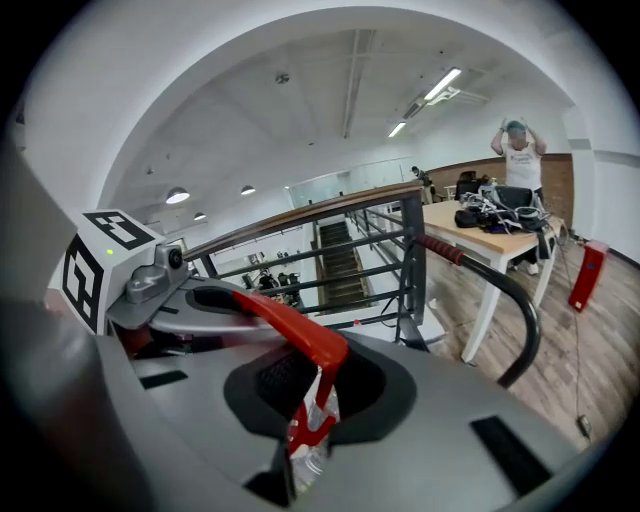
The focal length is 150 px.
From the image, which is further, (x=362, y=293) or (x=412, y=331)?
(x=362, y=293)

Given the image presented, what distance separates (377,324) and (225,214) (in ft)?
25.71

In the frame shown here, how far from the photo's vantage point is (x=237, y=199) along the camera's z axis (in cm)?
617.7

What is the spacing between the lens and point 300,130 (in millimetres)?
4126

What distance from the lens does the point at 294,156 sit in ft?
17.52

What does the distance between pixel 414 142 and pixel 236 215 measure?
8618 mm

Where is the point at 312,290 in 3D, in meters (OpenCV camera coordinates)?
(-0.251, 0.903, 3.911)

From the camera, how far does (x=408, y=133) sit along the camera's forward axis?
4.67 metres

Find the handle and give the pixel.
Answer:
(293,328)

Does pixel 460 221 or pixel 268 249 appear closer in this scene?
pixel 460 221

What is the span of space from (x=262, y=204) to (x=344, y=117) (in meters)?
4.80

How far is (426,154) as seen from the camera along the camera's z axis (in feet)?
14.91

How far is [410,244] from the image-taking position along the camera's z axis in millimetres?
514

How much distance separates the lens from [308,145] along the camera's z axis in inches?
199.72

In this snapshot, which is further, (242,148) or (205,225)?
(205,225)

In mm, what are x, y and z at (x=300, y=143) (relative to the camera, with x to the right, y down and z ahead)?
(-832, -4375, 4994)

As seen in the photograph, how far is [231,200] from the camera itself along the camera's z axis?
6.15 metres

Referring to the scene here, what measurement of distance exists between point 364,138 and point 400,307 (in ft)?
22.03
